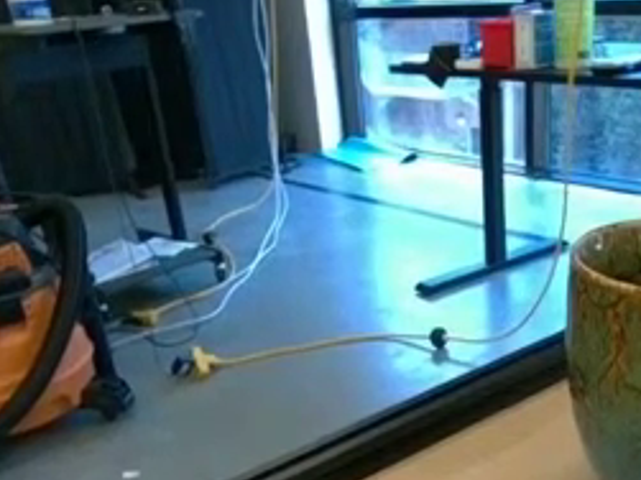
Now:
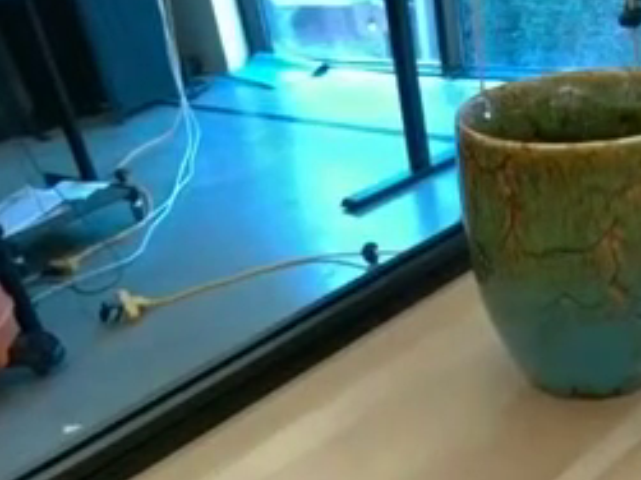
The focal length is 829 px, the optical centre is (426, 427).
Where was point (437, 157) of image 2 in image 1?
[514, 252]
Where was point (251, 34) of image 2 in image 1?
[347, 119]
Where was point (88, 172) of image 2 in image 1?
[179, 232]
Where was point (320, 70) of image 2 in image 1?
[408, 158]
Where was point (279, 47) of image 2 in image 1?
[371, 133]
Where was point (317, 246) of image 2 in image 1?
[387, 325]
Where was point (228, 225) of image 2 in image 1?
[304, 296]
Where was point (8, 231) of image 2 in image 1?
[99, 279]
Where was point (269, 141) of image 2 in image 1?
[352, 220]
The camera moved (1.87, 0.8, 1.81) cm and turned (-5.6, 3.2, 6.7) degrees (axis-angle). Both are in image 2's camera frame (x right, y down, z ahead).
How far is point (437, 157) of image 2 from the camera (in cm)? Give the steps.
In image 1: (514, 252)
Lens distortion: small
Corrected for the turn = (514, 252) rotated by (5.6, -3.2, -6.7) degrees = (443, 160)
Disparity in x = 443 − 437 = 6 px, too small to triangulate
Estimated depth ≈ 351.9 cm
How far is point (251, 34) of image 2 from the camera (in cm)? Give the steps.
In image 1: (347, 119)
Lens distortion: small
Corrected for the turn = (347, 119) rotated by (5.6, -3.2, -6.7) degrees = (253, 35)
Disparity in x = 253 − 251 = 2 px, too small to triangulate
Estimated depth ≈ 521.5 cm
